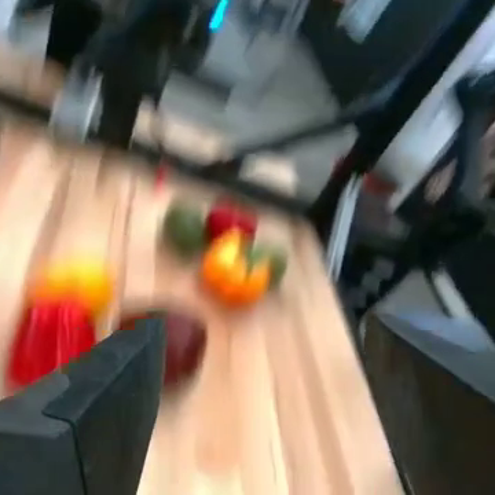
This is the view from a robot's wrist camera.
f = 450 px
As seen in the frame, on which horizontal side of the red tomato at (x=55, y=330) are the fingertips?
right

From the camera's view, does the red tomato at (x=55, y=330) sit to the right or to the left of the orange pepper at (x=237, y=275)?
left

